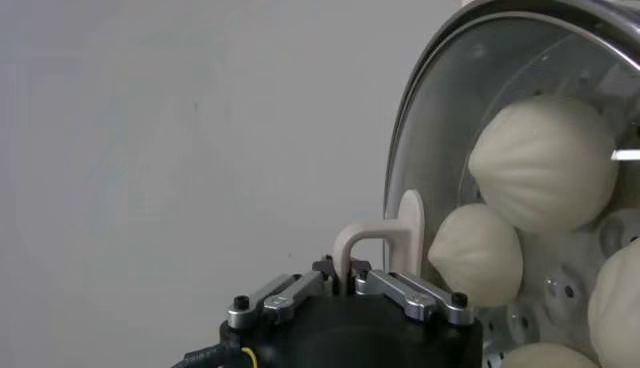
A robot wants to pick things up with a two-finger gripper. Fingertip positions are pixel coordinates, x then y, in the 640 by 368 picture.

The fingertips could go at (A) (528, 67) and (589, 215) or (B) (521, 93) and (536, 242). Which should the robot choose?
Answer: B

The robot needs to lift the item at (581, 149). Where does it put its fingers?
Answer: [[514, 99], [565, 242]]

